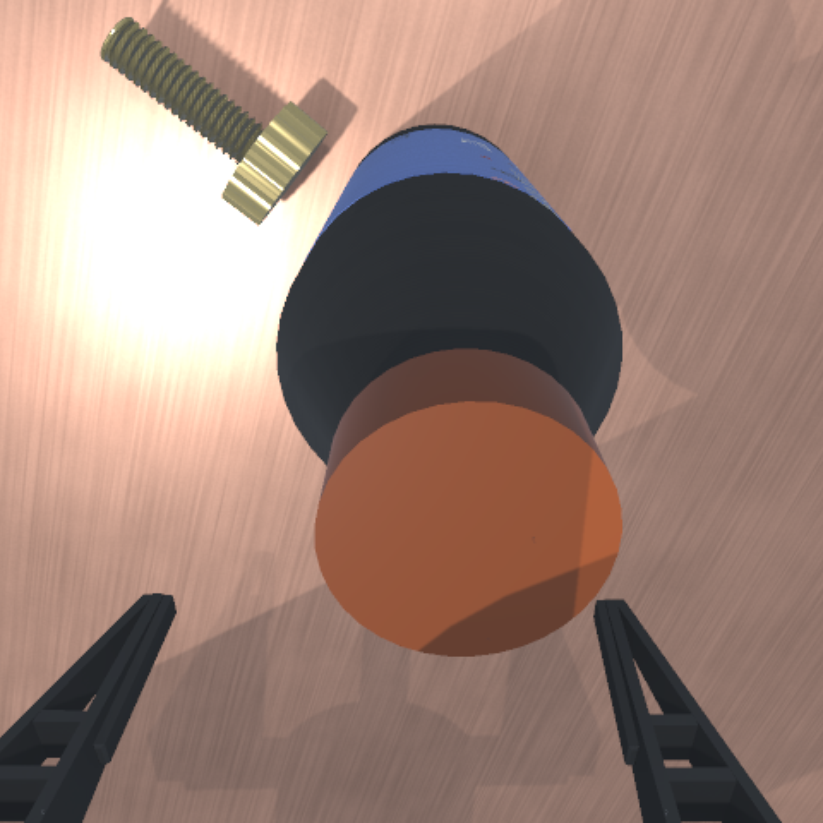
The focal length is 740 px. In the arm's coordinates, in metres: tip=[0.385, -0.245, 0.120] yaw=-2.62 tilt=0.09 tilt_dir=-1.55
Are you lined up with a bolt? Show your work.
Bolt: pixel (220, 120)
Spot straight below the gripper: (400, 381)
Offset right in the image ≈ -0.041 m
Offset up in the image ≈ 0.074 m
Image right, in the arm's axes = (cos(yaw), sin(yaw)) = (cos(-2.62), sin(-2.62)) = (-0.867, -0.498)
Image up, in the arm's axes = (-sin(yaw), cos(yaw)) = (0.498, -0.867)
Move = offset right × image right + offset up × image up = -0.041 × (-0.867, -0.498) + 0.074 × (0.498, -0.867) = (0.072, -0.044) m
Target = tip + move = (0.385, -0.245) + (0.072, -0.044) = (0.457, -0.289) m
Distance to move = √(0.072² + (-0.044)²) = 0.084 m
Lined up (within 0.02 m)? 0.084 ≥ 0.02, so no
